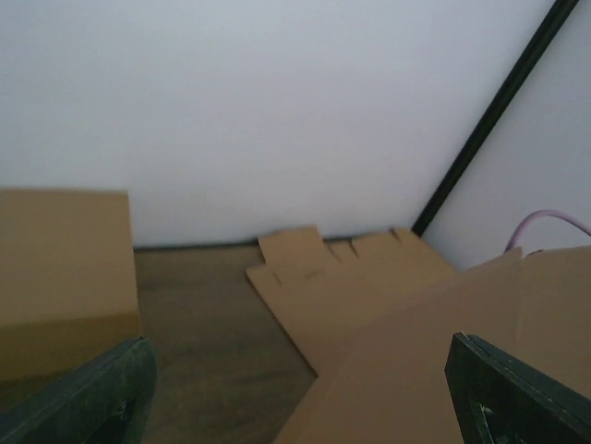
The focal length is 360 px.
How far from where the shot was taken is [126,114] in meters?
0.56

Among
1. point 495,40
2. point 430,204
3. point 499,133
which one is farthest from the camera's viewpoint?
point 430,204

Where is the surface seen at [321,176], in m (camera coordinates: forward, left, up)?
(0.815, -0.051, 0.110)

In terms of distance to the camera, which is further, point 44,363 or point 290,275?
point 290,275

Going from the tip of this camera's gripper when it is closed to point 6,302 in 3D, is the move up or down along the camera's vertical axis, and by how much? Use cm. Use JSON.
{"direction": "down", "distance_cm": 5.4}

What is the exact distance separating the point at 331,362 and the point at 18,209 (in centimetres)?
55.0

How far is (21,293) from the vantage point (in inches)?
16.87

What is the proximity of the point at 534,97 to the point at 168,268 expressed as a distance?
0.89 metres

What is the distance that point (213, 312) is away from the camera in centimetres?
64.7

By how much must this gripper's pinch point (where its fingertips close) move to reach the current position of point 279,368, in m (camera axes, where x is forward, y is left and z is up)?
(0.506, 0.034, -0.204)

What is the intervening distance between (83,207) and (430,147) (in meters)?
0.77

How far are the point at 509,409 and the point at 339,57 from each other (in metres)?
0.67

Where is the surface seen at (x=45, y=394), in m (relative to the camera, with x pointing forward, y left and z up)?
(0.064, 0.045, -0.030)

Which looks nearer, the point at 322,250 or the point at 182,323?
the point at 182,323

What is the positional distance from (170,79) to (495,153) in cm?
78.6

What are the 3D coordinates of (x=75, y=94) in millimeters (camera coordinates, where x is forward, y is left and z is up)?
(513, 321, 187)

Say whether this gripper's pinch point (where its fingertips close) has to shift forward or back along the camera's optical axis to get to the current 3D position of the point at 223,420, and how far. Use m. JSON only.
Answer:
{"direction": "forward", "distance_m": 0.414}

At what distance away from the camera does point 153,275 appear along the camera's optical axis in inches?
26.31

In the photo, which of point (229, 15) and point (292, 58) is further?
point (292, 58)

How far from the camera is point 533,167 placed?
0.83 m

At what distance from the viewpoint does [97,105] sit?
534mm

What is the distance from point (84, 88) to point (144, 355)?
21.72 inches

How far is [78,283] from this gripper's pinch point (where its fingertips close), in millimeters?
469

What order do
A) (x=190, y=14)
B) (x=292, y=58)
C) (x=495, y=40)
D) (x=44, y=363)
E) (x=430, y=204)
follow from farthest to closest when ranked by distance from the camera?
(x=430, y=204)
(x=495, y=40)
(x=292, y=58)
(x=190, y=14)
(x=44, y=363)

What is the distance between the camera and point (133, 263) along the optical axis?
0.52 metres

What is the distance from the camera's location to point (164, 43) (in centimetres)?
51.7

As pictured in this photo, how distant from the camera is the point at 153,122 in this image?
584 mm
